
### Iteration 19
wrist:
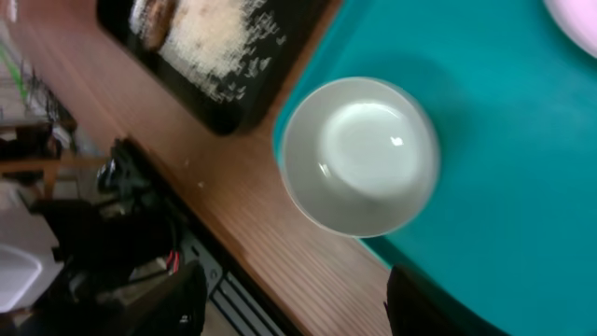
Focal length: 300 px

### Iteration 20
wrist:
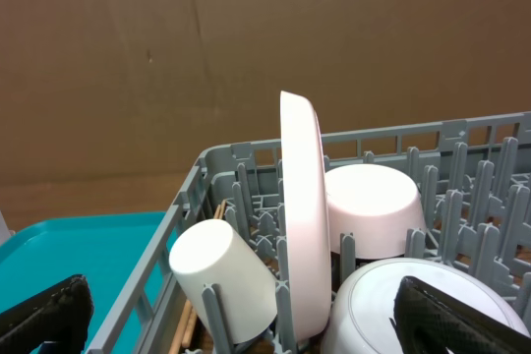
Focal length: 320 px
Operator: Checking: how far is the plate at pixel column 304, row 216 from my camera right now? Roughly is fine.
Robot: 0.16 m
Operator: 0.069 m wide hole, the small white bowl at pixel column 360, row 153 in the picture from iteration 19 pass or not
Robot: no
